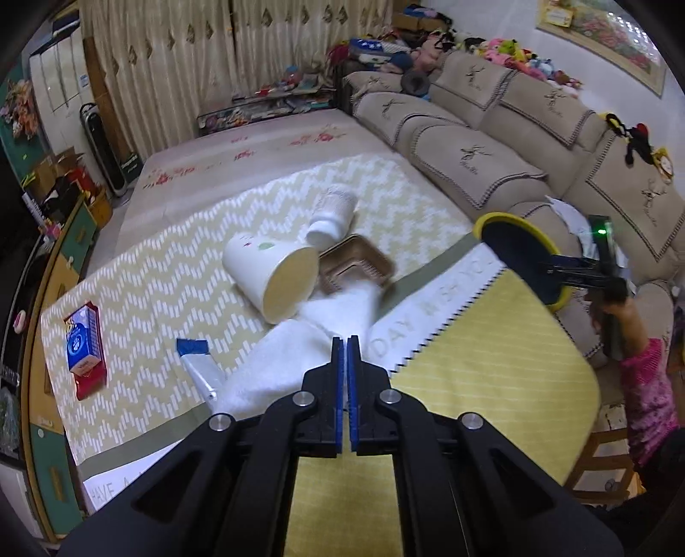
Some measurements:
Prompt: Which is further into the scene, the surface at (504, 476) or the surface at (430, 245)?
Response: surface at (430, 245)

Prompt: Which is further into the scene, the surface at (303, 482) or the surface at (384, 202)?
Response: surface at (384, 202)

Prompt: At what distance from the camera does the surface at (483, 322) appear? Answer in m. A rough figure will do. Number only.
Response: 0.26

